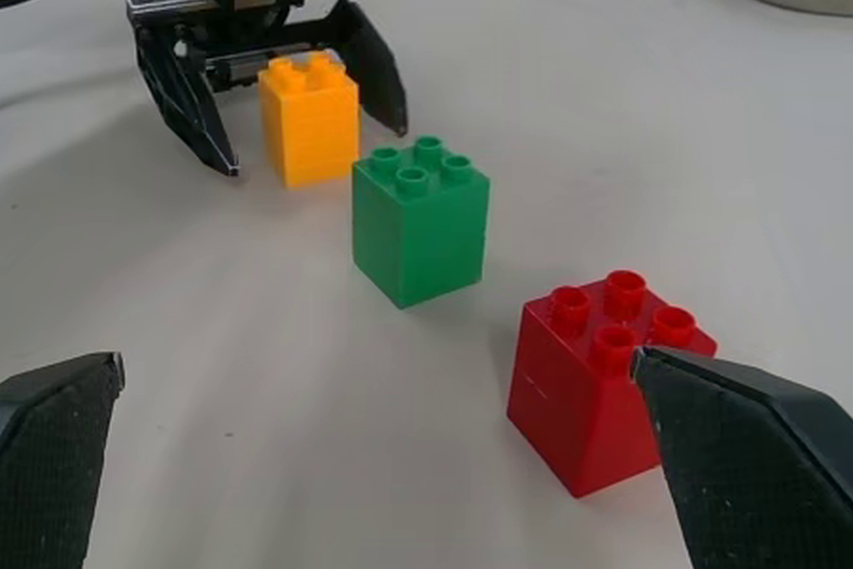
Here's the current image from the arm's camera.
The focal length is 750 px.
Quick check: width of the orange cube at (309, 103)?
1.5 inches
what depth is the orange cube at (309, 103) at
11.3 inches
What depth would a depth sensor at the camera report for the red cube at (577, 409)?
6.7 inches
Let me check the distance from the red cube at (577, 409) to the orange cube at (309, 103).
6.7 inches
